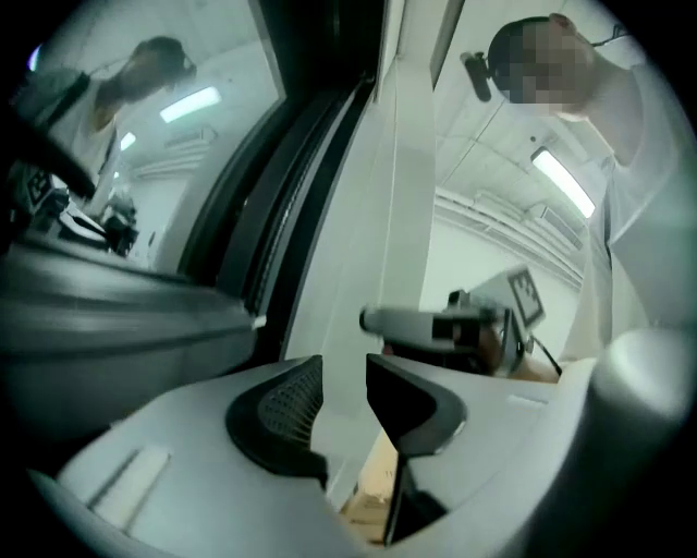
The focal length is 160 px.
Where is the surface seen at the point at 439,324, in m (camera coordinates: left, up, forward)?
(-0.075, -0.038, 0.119)

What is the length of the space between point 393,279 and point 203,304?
305 millimetres

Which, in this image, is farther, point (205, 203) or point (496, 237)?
point (496, 237)

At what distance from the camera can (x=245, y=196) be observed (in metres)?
0.27

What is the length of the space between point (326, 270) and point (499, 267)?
2637mm

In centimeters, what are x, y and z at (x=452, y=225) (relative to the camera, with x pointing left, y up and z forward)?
(-141.7, 68.5, 190.9)

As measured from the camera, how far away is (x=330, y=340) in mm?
304

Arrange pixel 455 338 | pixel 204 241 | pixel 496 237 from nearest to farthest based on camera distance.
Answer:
pixel 455 338 → pixel 204 241 → pixel 496 237

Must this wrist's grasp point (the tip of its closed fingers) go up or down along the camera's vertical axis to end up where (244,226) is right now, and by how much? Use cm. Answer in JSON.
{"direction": "up", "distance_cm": 13.9}

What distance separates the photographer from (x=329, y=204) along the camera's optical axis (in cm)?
33.7

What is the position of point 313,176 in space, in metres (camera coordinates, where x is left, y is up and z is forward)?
(0.064, 0.197, 0.290)

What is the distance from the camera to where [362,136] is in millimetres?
374

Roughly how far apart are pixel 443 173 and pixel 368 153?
1817mm

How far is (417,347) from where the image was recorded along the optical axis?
0.12 meters

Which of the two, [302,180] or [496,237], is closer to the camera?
[302,180]

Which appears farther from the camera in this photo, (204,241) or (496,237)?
(496,237)

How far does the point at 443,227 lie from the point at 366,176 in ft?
6.64

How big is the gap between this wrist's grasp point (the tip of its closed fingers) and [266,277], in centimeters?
19.9

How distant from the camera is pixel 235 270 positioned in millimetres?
237

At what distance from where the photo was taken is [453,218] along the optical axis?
1.84m

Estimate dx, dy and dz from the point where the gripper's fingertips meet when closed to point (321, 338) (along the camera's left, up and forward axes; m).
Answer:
(0.055, -0.067, 0.196)

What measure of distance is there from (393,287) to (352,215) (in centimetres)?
17.4

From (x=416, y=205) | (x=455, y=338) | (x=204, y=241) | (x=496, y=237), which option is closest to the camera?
(x=455, y=338)

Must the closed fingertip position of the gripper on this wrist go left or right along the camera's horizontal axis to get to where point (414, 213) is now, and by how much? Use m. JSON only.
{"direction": "right", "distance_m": 0.143}

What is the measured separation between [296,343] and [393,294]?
214 millimetres

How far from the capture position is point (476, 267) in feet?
5.99

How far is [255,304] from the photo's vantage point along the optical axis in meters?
0.24
